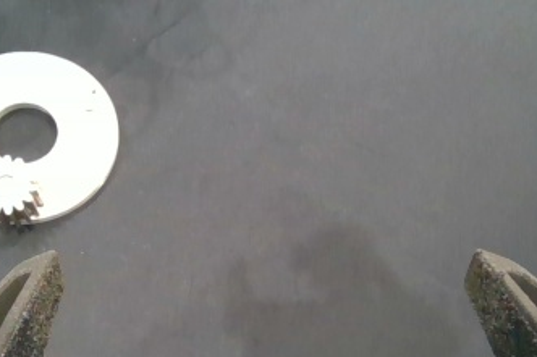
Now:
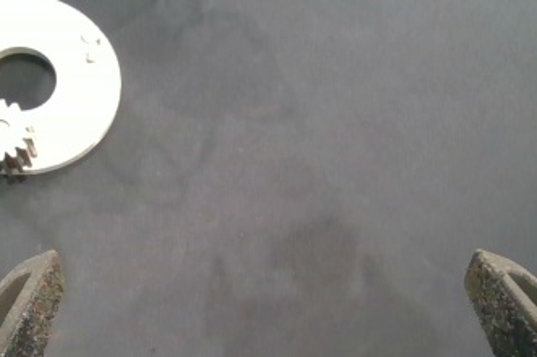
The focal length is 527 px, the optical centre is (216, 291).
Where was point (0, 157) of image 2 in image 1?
[8, 211]
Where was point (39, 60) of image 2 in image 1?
[40, 113]
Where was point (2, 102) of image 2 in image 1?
[7, 157]
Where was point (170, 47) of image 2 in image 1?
[164, 89]
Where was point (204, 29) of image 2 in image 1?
[195, 69]
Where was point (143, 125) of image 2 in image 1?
[142, 166]
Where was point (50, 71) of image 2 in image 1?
[51, 123]
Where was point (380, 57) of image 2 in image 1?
[369, 80]
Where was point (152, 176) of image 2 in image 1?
[154, 215]
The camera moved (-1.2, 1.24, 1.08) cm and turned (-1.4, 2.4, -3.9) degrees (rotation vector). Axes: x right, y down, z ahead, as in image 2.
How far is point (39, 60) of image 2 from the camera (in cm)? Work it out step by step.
Match in image 1: (40, 113)
Lens distortion: small
Without the rotation = (40, 113) rotated by (1.4, -2.4, 3.9) degrees = (27, 83)
Disparity in y = 83 - 60 = 23 px
Pixels from centre = 83 - 291 = -208 px
Depth = (focal length * move down - pixels from centre * move ahead) / disparity = (527 * 1.24 - (-208) * 1.08) / 23 = (653.48 - (-224.64)) / 23 = 878.12 / 23 = 38.2 cm
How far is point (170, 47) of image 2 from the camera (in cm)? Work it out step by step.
Match in image 1: (164, 89)
Lens distortion: small
Without the rotation = (164, 89) rotated by (1.4, -2.4, 3.9) degrees = (156, 69)
Disparity in y = 69 - 47 = 22 px
Pixels from centre = 69 - 291 = -222 px
Depth = (focal length * move down - pixels from centre * move ahead) / disparity = (527 * 1.24 - (-222) * 1.08) / 22 = (653.48 - (-239.76)) / 22 = 893.24 / 22 = 40.6 cm
